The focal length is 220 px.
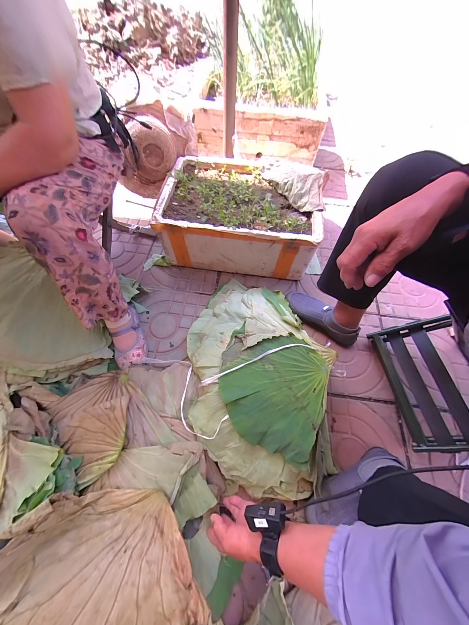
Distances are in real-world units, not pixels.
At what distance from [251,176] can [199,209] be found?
26.3 centimetres

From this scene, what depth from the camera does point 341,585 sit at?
0.859 ft

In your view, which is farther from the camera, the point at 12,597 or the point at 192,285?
the point at 192,285

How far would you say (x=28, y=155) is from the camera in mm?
379

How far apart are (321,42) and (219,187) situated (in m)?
0.77

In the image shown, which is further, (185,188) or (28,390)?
(185,188)

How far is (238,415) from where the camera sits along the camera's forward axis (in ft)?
1.67

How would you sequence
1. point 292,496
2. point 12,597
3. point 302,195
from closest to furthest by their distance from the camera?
point 12,597
point 292,496
point 302,195

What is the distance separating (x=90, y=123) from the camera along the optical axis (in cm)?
52.4

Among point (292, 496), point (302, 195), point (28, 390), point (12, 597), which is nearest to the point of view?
point (12, 597)

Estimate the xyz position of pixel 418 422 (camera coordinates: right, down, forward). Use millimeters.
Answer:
(554, 331, 649)

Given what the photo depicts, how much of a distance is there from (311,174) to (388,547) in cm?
92.1

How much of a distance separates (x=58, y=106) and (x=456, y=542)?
2.680 feet

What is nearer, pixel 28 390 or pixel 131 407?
pixel 131 407

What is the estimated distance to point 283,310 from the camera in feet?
2.28

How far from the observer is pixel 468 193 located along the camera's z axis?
28.4 cm

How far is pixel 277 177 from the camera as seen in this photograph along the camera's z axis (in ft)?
2.57

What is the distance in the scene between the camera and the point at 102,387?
1.948ft

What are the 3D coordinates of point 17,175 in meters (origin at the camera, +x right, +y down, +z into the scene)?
(-0.388, -0.246, 0.386)

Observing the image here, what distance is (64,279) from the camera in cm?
46.0

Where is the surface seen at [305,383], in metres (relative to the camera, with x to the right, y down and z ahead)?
(0.176, 0.176, 0.532)

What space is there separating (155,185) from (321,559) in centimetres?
115.0

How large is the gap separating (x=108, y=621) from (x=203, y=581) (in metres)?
0.20
